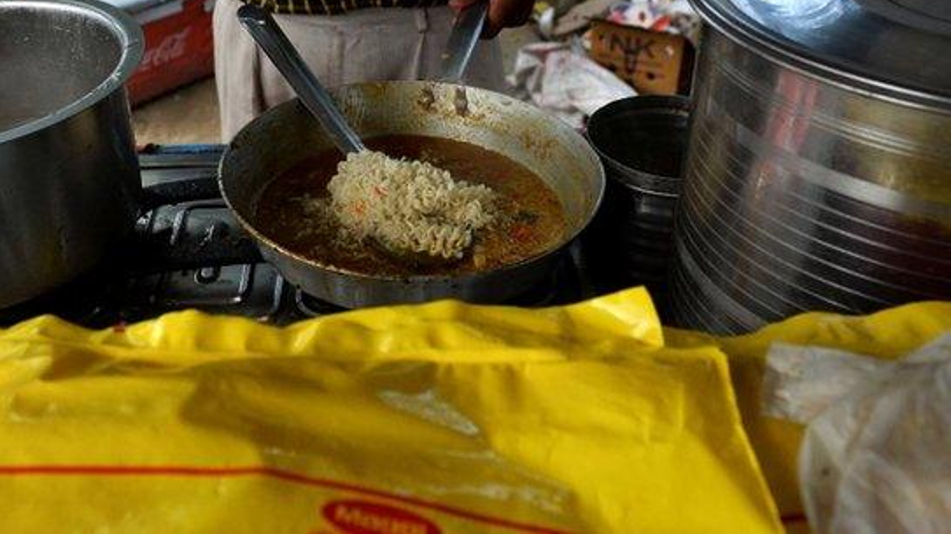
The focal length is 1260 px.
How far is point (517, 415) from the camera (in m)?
0.716
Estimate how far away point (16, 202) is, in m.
0.871
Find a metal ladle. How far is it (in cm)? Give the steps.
Location: (330, 109)
Opposite edges: (239, 21), (449, 259)
Size in pixels = sqrt((449 - 239)^2 + (259 - 21)^2) = 317 px
Actual size: about 26.5 cm
Distance = focal length * actual size / size in pixels = 1260 * 26.5 / 317 = 105.3 cm
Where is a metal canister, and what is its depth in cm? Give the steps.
Location: (638, 189)
Opposite edges: (627, 286), (647, 97)
Size in pixels = sqrt((647 - 627)^2 + (286 - 97)^2) = 190 px
Actual size: about 14.9 cm
Distance = focal length * actual size / size in pixels = 1260 * 14.9 / 190 = 98.8 cm
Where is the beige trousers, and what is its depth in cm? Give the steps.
Location: (337, 55)
Opposite edges: (218, 65), (494, 41)
Size in pixels = sqrt((494 - 218)^2 + (65 - 41)^2) = 277 px
Actual size: about 30.0 cm
Distance = focal length * actual size / size in pixels = 1260 * 30.0 / 277 = 136.5 cm
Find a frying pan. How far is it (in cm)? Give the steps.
Location: (426, 119)
Opposite edges: (219, 186), (601, 175)
Size in pixels = sqrt((601 - 219)^2 + (186 - 175)^2) = 382 px
Actual size: about 31.5 cm
Distance = focal length * actual size / size in pixels = 1260 * 31.5 / 382 = 103.9 cm
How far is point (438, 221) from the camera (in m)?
0.957
